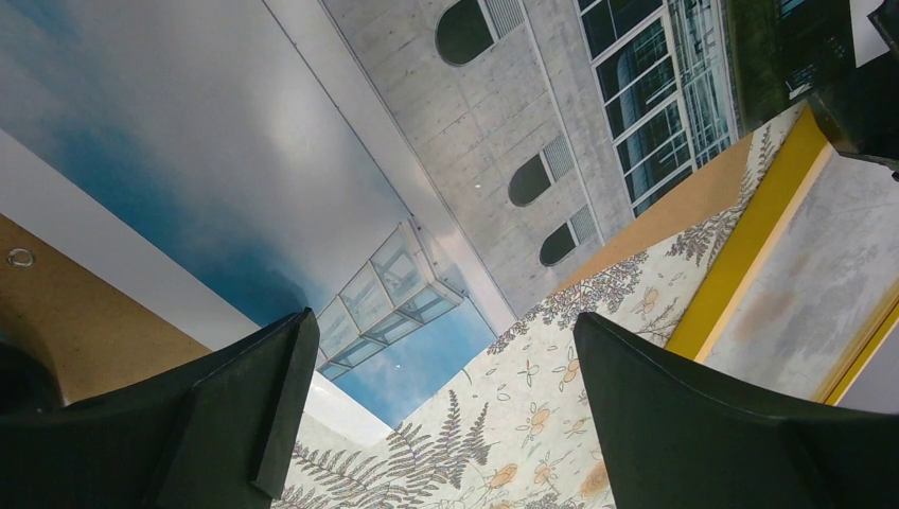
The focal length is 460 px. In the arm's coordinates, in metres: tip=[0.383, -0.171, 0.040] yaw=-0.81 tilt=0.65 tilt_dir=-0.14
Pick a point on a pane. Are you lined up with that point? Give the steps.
Pane: pixel (394, 265)
Where the gripper would land if it went straight down: (413, 285)
Offset right in the picture: about -0.007 m
Offset up in the picture: about 0.010 m
Picture right, in the arm's axes = (cos(yaw), sin(yaw)) = (cos(-0.81), sin(-0.81)) = (0.689, -0.724)
Picture up, in the arm's axes = (-sin(yaw), cos(yaw)) = (0.724, 0.689)
Move = offset right * picture right + offset up * picture up = -0.007 * (0.689, -0.724) + 0.010 * (0.724, 0.689) = (0.002, 0.012) m
Goal = tip + move = (0.383, -0.171) + (0.002, 0.012) = (0.385, -0.159) m
Length of the move = sqrt(0.002^2 + 0.012^2) = 0.012 m
Lined up (within 0.02 m)? 0.012 < 0.02, so yes
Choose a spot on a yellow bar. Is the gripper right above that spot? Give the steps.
Yellow bar: pixel (807, 151)
Where the gripper would land if it went straight down: (413, 285)
Offset right in the picture: about 0.242 m
Offset up in the picture: about 0.021 m
Picture right, in the arm's axes = (cos(yaw), sin(yaw)) = (cos(-0.81), sin(-0.81)) = (0.689, -0.724)
Picture up, in the arm's axes = (-sin(yaw), cos(yaw)) = (0.724, 0.689)
Move = offset right * picture right + offset up * picture up = 0.242 * (0.689, -0.724) + 0.021 * (0.724, 0.689) = (0.182, -0.161) m
Goal = tip + move = (0.383, -0.171) + (0.182, -0.161) = (0.565, -0.332) m
Length of the move = sqrt(0.182^2 + (-0.161)^2) = 0.243 m
Lined up (within 0.02 m)? 0.243 >= 0.02, so no
